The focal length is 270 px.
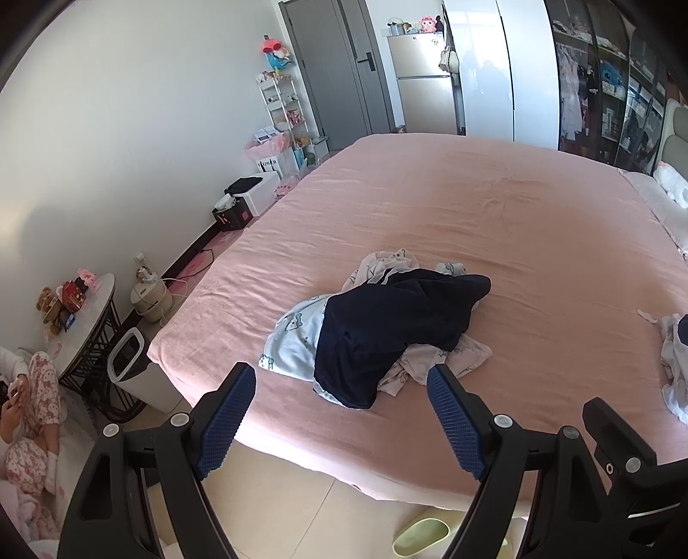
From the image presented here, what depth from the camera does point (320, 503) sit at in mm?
599

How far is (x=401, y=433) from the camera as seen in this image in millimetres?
300

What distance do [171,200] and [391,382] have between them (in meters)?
1.905

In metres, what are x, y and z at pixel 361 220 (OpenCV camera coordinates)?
(0.056, -0.190, 0.672)

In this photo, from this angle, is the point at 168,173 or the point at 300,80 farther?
the point at 300,80

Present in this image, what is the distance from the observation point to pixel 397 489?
27.4 cm

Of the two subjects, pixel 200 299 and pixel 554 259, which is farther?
pixel 200 299

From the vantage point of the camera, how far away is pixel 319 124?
2647 mm

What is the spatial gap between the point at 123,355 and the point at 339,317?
105.6 centimetres

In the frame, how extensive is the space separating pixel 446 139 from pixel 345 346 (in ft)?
4.016

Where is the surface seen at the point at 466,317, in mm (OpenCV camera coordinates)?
(194, 37, 373)

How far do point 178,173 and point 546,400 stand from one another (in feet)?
7.119

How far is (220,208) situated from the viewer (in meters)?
1.835

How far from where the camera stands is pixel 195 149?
1570mm

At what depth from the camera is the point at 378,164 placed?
93.4cm

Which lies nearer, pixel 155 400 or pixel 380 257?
pixel 380 257

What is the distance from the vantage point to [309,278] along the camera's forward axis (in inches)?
21.37

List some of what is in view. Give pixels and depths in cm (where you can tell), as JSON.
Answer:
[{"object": "dark navy garment", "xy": [387, 327], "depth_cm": 31.4}, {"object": "small round table", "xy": [86, 327]}, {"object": "white bin", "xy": [129, 370], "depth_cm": 70.3}, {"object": "pink bed", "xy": [473, 206], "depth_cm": 62.5}]
